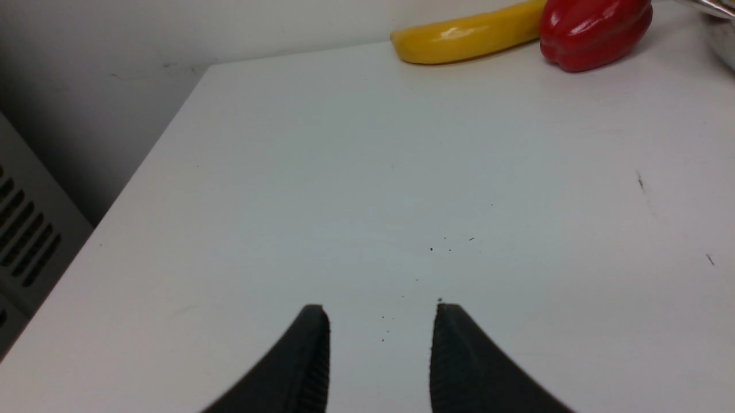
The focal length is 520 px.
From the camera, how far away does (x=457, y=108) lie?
422 millimetres

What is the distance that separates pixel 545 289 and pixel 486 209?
72 millimetres

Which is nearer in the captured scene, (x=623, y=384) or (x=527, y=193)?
(x=623, y=384)

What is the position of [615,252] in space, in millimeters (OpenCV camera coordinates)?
(136, 22, 288)

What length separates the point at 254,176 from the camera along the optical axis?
1.325ft

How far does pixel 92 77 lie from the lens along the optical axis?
600mm

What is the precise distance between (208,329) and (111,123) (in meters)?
0.449

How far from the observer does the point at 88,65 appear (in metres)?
0.588

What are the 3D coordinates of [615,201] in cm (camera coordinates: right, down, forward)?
(15.0, -0.7, 31.7)

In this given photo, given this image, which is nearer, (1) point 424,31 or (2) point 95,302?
(2) point 95,302

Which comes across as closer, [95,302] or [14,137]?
[95,302]

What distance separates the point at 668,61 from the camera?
1.366 feet

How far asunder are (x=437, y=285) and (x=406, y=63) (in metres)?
0.271

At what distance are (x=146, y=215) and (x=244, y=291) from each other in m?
0.126

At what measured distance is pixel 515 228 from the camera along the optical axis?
0.315 m

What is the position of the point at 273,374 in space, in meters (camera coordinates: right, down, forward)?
(-0.016, 0.026, 0.084)

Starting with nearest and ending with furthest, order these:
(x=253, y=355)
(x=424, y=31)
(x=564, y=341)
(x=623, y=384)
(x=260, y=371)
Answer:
1. (x=260, y=371)
2. (x=623, y=384)
3. (x=564, y=341)
4. (x=253, y=355)
5. (x=424, y=31)

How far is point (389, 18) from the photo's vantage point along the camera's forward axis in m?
0.520

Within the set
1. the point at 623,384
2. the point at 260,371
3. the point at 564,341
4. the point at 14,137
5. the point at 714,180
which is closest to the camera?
the point at 260,371

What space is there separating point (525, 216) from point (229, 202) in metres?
0.211

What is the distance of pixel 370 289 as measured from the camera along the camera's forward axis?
300 mm

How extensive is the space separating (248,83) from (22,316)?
0.317m

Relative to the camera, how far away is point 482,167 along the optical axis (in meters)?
0.362
